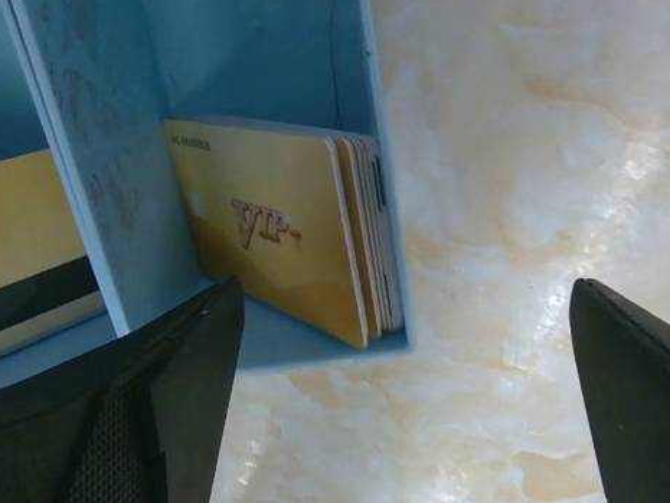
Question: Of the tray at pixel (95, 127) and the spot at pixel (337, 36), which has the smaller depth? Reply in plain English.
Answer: The tray at pixel (95, 127) is closer.

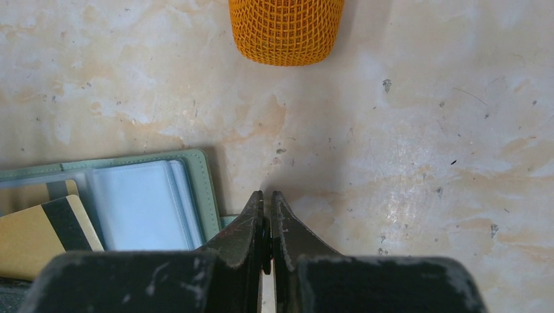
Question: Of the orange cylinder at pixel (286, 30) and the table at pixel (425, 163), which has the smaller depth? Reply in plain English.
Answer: The orange cylinder is closer.

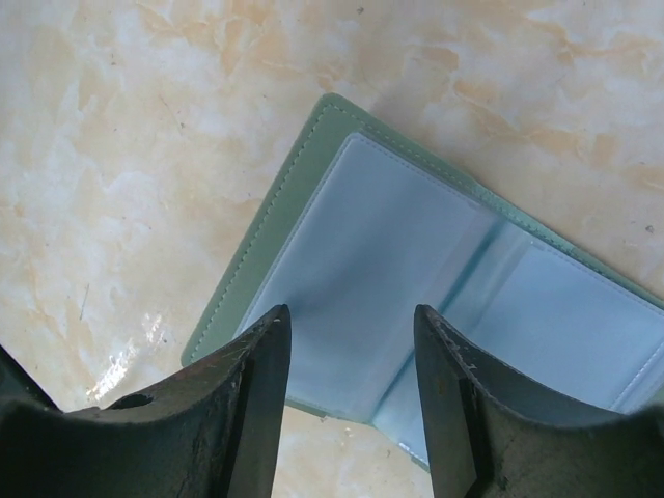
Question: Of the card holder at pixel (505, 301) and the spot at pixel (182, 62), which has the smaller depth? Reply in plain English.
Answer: The card holder at pixel (505, 301) is closer.

